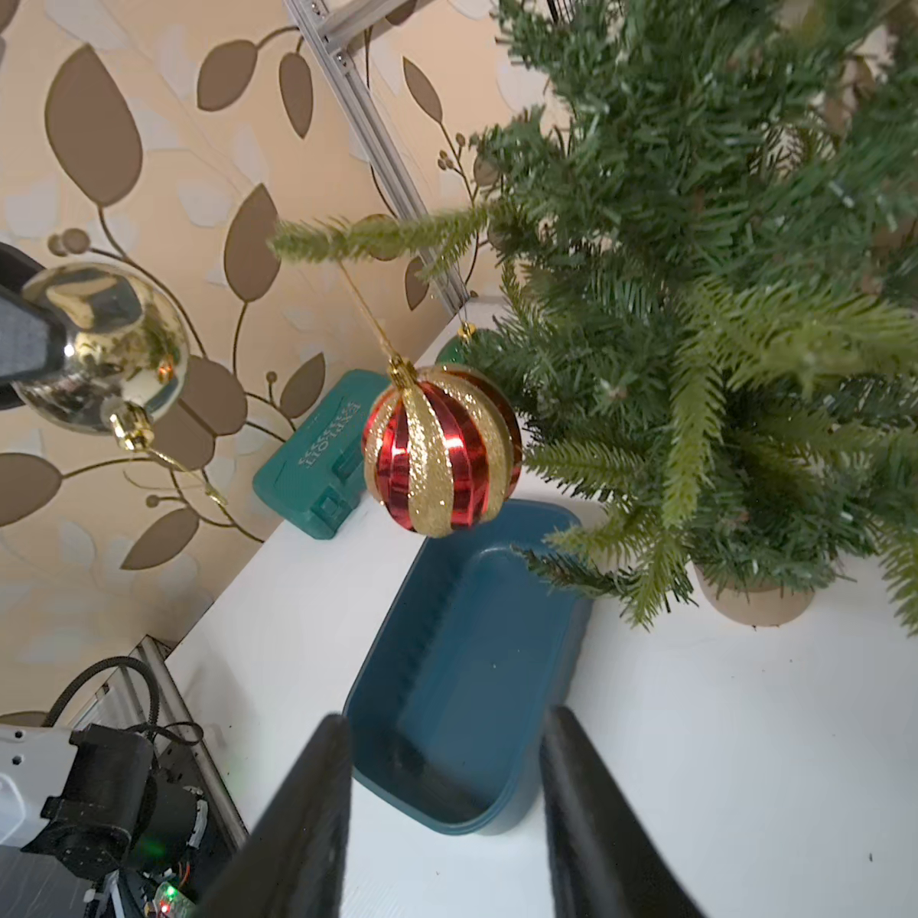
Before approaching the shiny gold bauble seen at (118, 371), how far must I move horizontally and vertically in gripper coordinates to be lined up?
10.6 cm left; 3.4 cm up
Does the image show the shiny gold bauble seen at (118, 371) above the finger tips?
yes
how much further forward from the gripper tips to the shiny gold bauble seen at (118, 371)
9.9 cm
